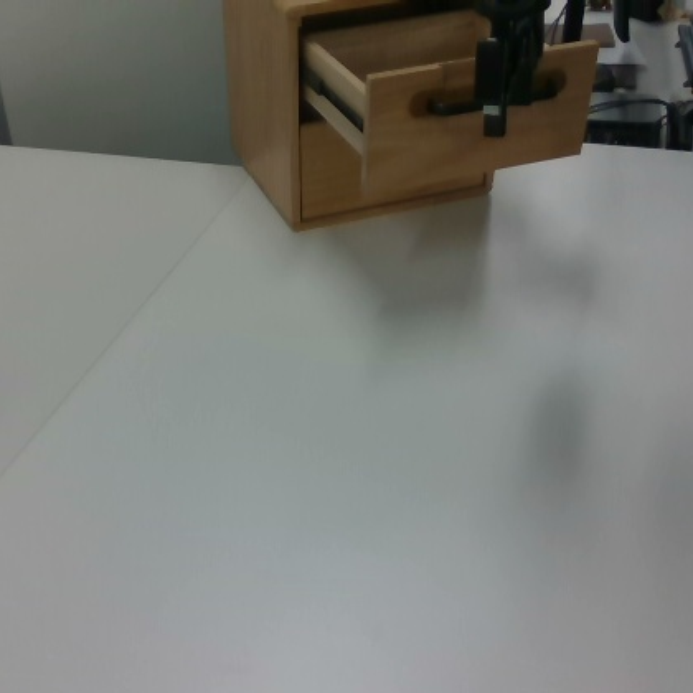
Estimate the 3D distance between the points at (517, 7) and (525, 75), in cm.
12.2
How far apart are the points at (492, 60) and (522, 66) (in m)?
0.123
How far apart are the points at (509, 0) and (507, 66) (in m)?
0.069
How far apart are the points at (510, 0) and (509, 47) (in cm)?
4.4
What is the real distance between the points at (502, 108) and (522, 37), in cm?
7.1
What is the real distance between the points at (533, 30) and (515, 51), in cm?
3.8
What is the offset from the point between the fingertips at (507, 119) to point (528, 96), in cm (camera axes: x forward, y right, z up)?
1.9, 2.9, 3.1
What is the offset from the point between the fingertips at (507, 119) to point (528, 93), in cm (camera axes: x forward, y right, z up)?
1.7, 2.8, 3.4
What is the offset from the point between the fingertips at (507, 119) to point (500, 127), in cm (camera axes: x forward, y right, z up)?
-4.3, -1.9, -2.0
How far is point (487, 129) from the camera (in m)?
1.043
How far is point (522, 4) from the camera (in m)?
0.979
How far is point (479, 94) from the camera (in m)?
1.009
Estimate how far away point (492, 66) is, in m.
0.989
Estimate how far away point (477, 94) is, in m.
1.009
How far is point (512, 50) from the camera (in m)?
1.010
